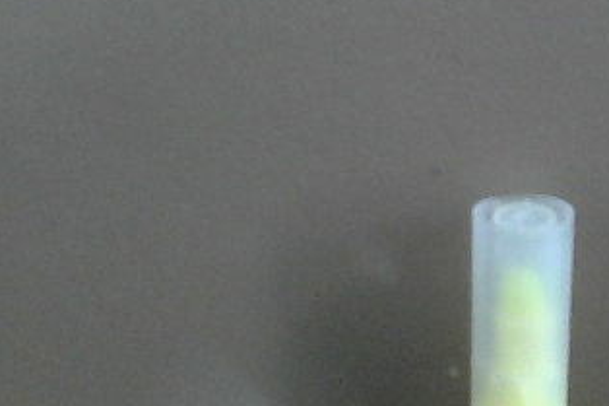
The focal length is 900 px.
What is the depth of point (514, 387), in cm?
13.3
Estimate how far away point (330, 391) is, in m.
0.15
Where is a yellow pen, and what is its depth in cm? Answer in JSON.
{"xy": [520, 234], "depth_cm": 12.6}
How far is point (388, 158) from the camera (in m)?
0.14
